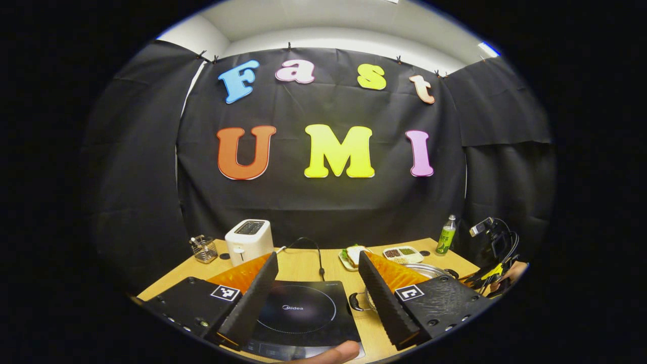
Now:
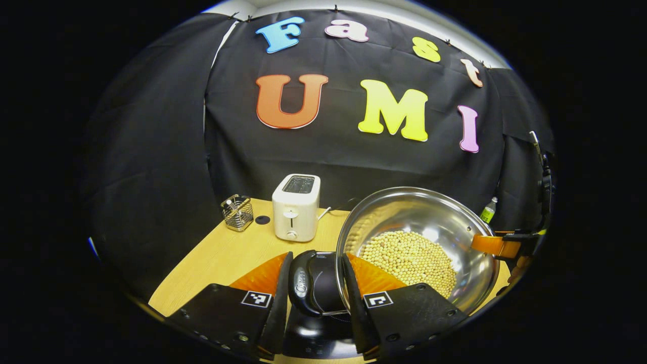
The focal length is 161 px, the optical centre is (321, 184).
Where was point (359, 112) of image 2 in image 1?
[305, 158]
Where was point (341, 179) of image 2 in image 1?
[293, 222]
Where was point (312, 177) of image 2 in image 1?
[262, 222]
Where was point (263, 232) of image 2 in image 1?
[224, 265]
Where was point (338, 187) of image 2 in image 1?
[290, 228]
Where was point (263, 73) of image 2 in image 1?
[222, 125]
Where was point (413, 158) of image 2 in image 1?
[362, 194]
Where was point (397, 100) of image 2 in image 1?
[340, 141]
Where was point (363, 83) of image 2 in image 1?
[307, 129]
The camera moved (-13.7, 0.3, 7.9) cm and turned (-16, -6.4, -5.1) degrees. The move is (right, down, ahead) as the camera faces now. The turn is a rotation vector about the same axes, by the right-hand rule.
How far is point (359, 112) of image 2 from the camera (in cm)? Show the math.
Same point in image 1: (305, 158)
Lens distortion: too large to triangulate
Depth: about 59.9 cm
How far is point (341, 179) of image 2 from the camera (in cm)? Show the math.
Same point in image 1: (293, 222)
Lens distortion: too large to triangulate
Depth: about 69.1 cm
